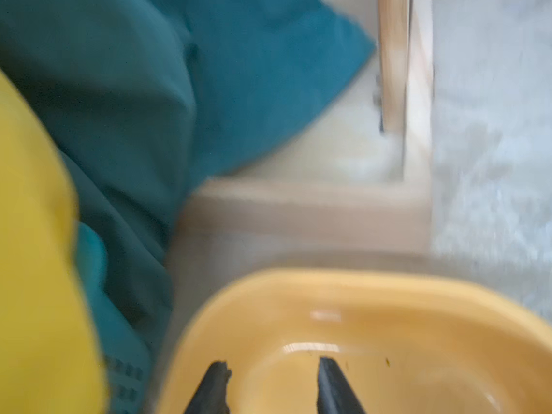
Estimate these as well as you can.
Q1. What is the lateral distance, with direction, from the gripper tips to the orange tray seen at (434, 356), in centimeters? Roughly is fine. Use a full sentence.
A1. The left/right displacement of the orange tray seen at (434, 356) relative to the tool tip is 8 cm right.

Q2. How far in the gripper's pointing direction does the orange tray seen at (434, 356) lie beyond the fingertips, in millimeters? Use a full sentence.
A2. The along-axis distance from the fingertips to the orange tray seen at (434, 356) works out to 53 mm.

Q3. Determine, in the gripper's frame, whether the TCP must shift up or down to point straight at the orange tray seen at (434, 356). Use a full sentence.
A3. For pointing at the orange tray seen at (434, 356), the required vertical shift in the tool frame is down.

